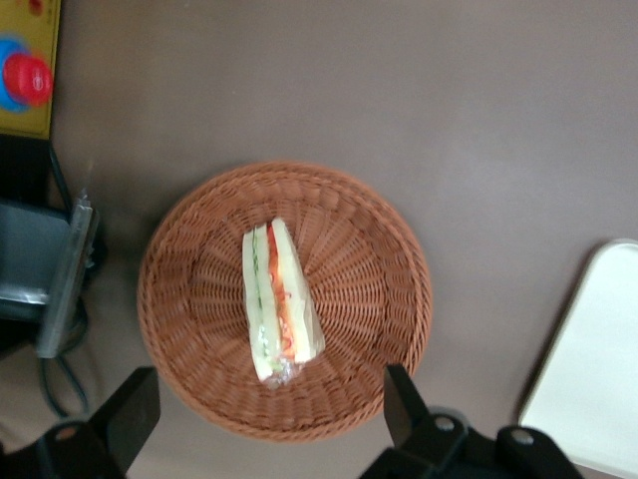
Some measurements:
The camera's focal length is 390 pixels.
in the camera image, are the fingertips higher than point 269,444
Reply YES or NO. YES.
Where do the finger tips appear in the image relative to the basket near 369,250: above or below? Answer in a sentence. The finger tips appear below the basket near 369,250 in the image.
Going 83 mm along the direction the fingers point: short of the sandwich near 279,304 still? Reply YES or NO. YES.
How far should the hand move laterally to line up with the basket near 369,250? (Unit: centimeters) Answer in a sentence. Laterally, the basket near 369,250 lies away from the gripper tips by 6.5 cm right.
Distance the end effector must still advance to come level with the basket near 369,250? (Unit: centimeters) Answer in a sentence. Measured along the approach axis, the fingertips are short of the basket near 369,250 by 25.9 cm.
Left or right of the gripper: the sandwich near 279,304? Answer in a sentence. The sandwich near 279,304 is positioned to the gripper's left.
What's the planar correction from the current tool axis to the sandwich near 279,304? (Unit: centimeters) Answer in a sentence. To center the sandwich near 279,304 on the tool axis, the gripper moves 2.4 cm left and 3.0 cm down.
